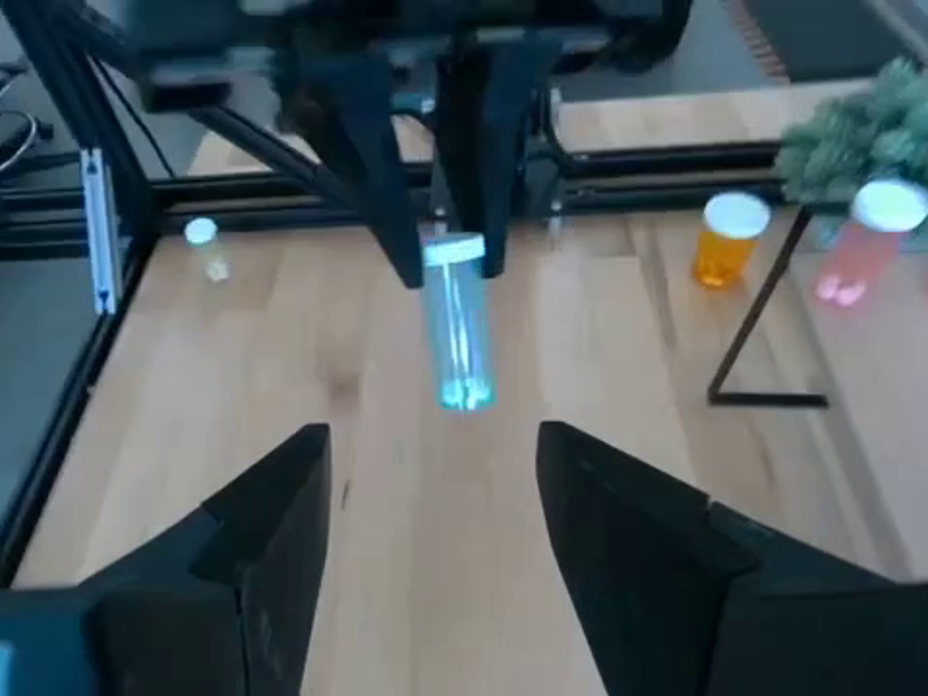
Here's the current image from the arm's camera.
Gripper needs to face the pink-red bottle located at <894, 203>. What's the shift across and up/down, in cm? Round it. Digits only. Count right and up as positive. 21, 2
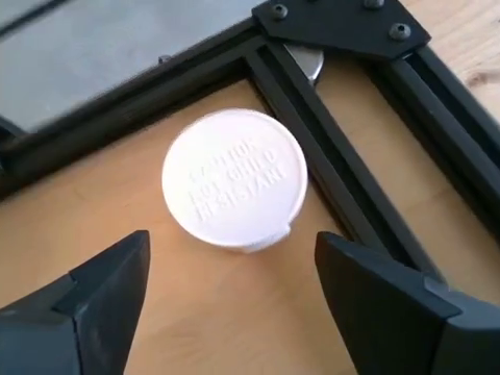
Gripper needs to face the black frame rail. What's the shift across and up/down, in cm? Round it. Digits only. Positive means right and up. 11, 2
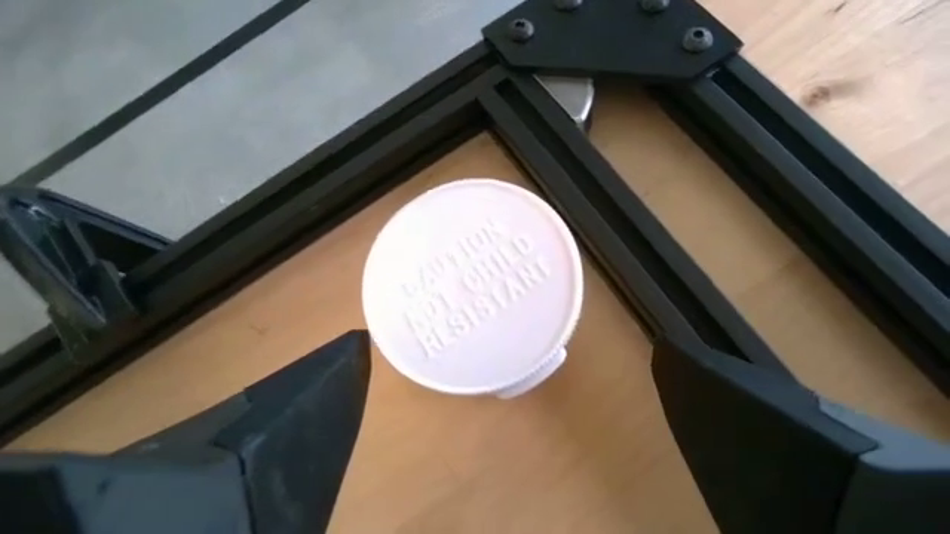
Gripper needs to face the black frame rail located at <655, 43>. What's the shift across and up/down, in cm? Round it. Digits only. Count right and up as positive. 5, 7
